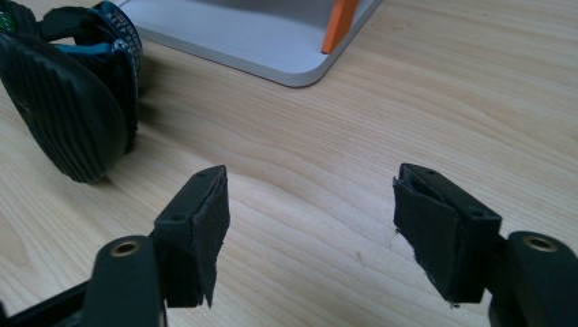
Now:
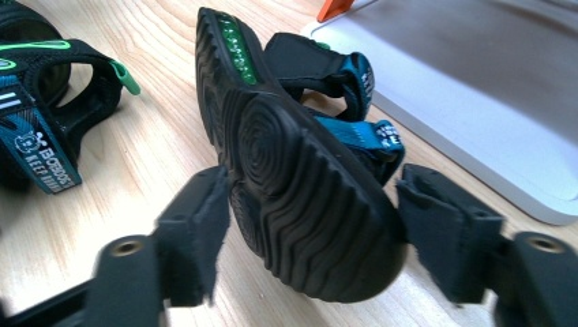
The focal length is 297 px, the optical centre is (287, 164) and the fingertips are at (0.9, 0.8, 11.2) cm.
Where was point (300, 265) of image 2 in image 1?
[65, 146]
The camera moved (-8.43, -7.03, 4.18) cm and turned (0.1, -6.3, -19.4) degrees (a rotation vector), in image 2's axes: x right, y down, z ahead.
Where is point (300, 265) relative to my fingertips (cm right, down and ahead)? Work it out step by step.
Match in image 1: (65, 146)
Lens distortion: small
Without the rotation = (65, 146) rotated by (-0.1, 6.3, 19.4) degrees = (128, 85)
Disparity in y = 85 - 265 = -180 px
Pixels from centre = 85 - 164 = -79 px
Depth = (focal length * move down - pixels from centre * move ahead) / disparity = (297 * (-7.03) - (-79) * 4.18) / (-180) = (-2087.91 - (-330.22)) / (-180) = -1757.69 / (-180) = 9.8 cm
Right of the camera = (x - centre x) * depth / focal length = (300 - 287) * 9.8 / 297 = 0.4 cm
Down from the camera = (y - centre y) * depth / focal length = (265 - 164) * 9.8 / 297 = 3.3 cm
Offset = (right, down, depth) - fingertips = (0.4, 3.3, 9.8) - (0.9, 0.8, 11.2) = (-0.5, 2.5, -1.4) cm
Between the fingers? no
